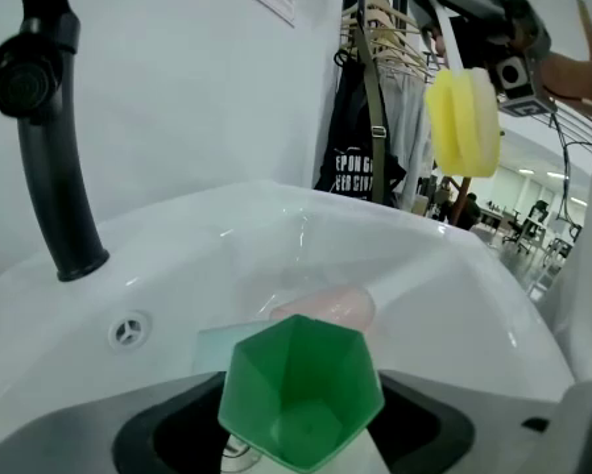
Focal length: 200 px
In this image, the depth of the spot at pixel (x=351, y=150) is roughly 47.9 cm.
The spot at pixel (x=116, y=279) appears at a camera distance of 10.9 cm.
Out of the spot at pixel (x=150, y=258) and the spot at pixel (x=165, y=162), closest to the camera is the spot at pixel (x=150, y=258).
